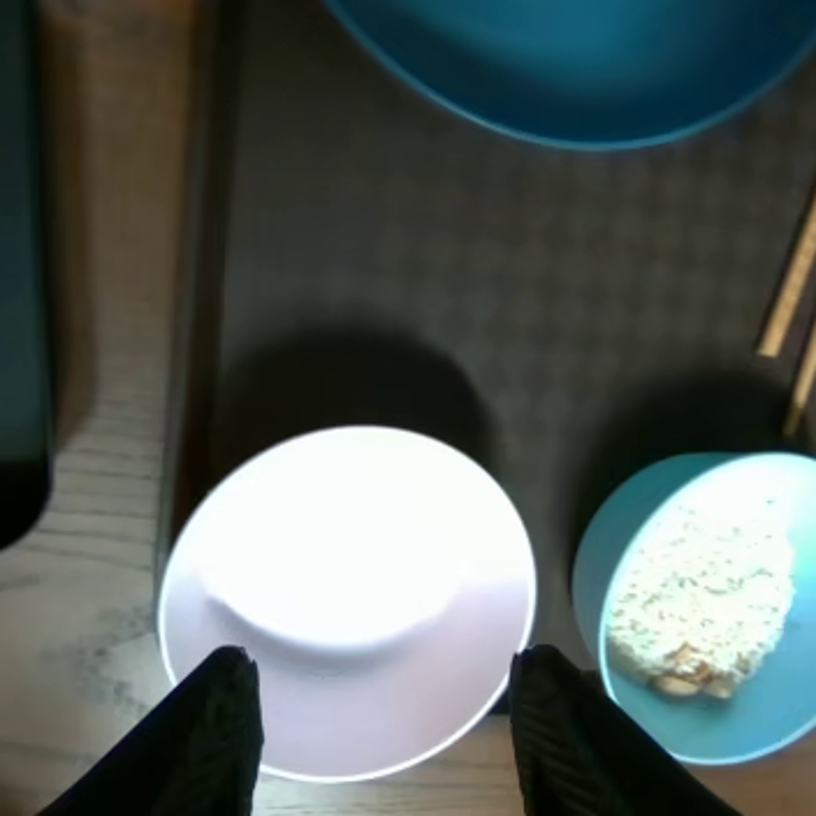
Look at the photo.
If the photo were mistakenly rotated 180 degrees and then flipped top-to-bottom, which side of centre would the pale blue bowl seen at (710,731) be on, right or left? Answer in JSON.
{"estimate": "left"}
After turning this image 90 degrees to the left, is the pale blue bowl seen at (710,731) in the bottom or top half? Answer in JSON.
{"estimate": "top"}
